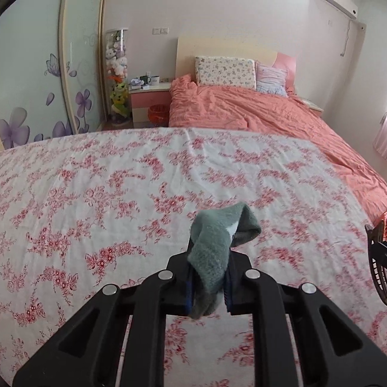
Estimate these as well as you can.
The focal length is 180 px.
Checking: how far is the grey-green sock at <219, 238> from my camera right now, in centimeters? 8.6cm
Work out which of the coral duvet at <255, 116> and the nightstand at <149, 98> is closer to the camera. The coral duvet
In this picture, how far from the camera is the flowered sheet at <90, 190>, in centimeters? 24.1cm
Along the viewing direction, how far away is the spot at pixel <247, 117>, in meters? 1.123m
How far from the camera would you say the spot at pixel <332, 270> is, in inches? 6.6in
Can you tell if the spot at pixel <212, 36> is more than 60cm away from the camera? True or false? True
